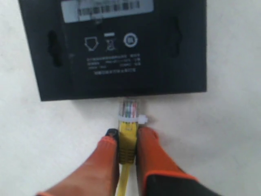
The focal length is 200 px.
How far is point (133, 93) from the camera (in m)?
0.094
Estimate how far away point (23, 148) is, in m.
0.141
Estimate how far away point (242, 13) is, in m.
0.100
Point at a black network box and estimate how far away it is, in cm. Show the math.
Position in the image: (114, 45)
Edges: (30, 50), (205, 49)
Span in the image = √((205 − 30)² + (50 − 49)²) = 175 px
Physical span ≈ 7.9 cm
Depth = focal length × physical span / span in the image = 200 × 7.9 / 175 = 9.0 cm
